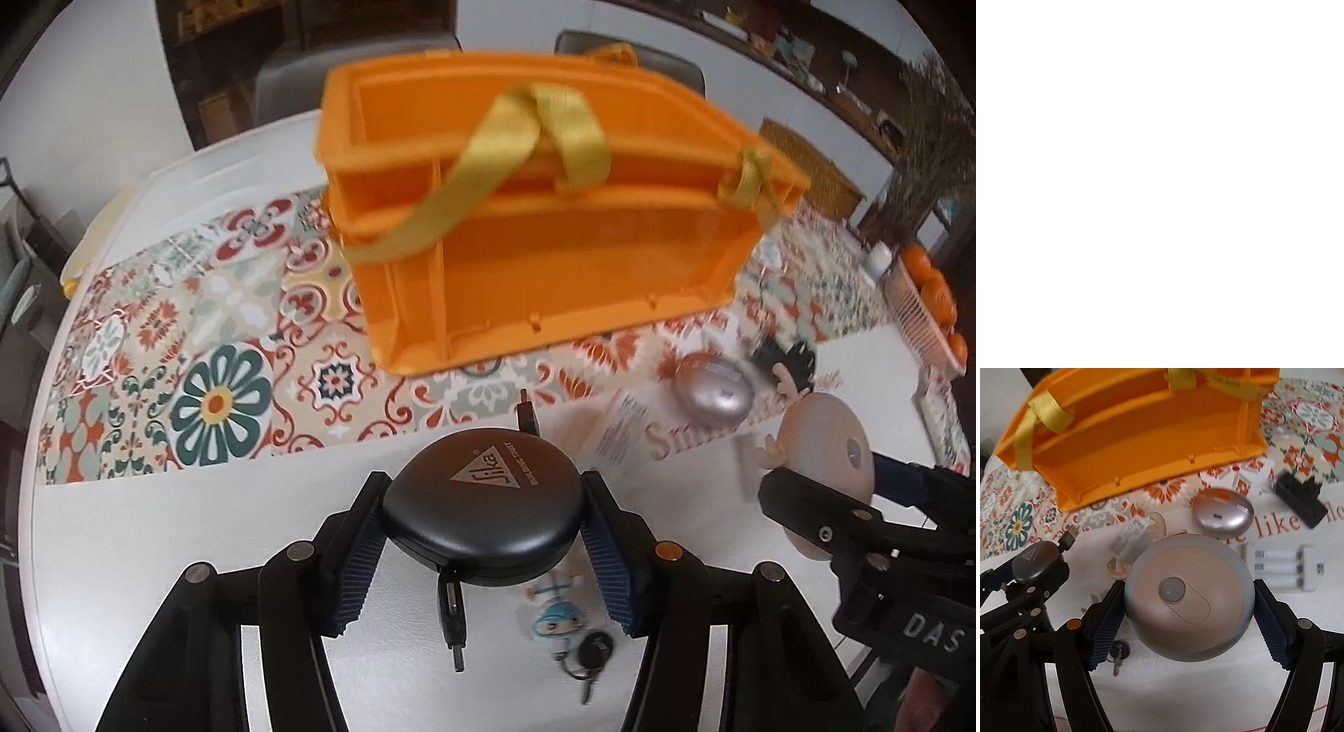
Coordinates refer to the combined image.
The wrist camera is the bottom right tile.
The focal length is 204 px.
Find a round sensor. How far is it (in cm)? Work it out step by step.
Location: (1174, 589)
Endpoints: (1172, 577), (1172, 602)
Apparent size = 602 - 577 = 25 px
Physical size ≈ 1.2 cm
Depth = focal length × physical size / apparent size = 204 × 1.2 / 25 = 9.8 cm
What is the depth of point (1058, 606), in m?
0.20
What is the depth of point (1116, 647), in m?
0.18
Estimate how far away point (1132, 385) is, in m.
0.12
